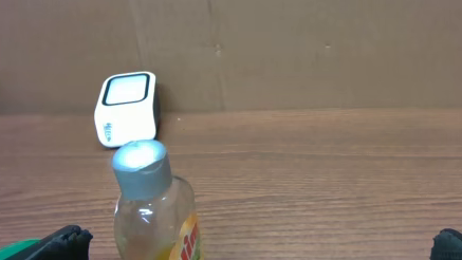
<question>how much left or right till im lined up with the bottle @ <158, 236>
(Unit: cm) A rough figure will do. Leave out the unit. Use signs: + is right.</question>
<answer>-7</answer>
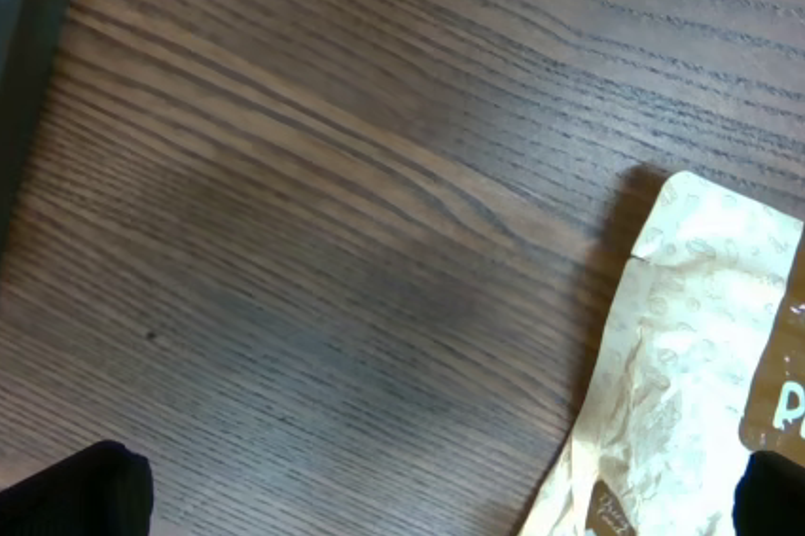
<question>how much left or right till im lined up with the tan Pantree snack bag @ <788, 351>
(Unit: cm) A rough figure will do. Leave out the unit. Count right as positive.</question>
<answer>+10</answer>
